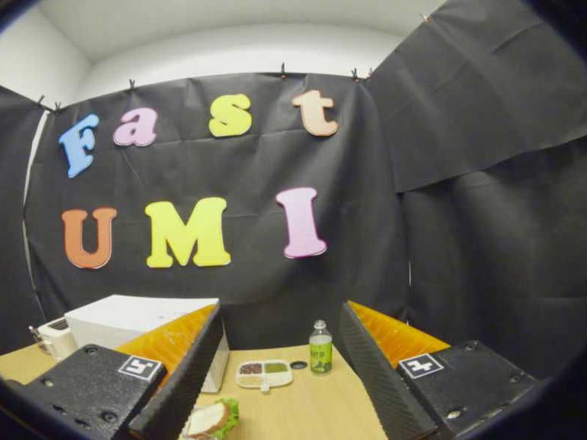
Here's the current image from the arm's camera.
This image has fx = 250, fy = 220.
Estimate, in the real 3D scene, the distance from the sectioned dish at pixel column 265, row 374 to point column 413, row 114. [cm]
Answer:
116.8 cm
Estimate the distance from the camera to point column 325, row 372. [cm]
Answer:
56.8 cm
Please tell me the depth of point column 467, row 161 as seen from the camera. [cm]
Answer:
58.6 cm
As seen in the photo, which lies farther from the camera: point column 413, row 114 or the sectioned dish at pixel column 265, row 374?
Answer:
Point column 413, row 114
